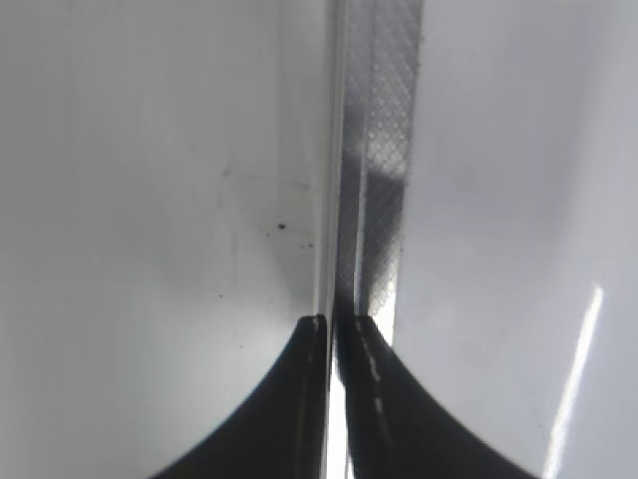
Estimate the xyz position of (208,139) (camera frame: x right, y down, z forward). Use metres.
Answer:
(-0.026, -0.020, 0.114)

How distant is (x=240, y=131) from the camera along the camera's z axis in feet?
0.372

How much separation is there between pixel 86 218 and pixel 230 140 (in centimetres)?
4.0

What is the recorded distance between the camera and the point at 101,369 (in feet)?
0.432

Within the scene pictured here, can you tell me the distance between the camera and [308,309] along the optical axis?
0.129 meters

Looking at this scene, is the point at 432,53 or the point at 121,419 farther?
the point at 121,419

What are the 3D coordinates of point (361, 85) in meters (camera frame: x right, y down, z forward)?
(0.009, -0.030, 0.106)

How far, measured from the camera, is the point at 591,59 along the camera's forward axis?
10.9 centimetres

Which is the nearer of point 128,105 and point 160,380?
point 128,105

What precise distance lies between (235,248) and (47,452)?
8.2cm

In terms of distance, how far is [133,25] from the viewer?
0.347ft

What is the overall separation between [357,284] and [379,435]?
5.5cm

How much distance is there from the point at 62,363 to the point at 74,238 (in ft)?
0.118

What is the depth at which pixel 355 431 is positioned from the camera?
0.093 metres

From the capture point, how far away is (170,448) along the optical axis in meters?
0.141

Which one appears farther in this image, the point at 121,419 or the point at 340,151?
the point at 121,419

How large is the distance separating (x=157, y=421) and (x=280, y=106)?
0.094m

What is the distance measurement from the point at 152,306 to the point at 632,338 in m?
0.129

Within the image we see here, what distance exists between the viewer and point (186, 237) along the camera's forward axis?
0.400ft

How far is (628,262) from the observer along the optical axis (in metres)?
0.126

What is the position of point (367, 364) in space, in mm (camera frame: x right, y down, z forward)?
(9, 26, 92)
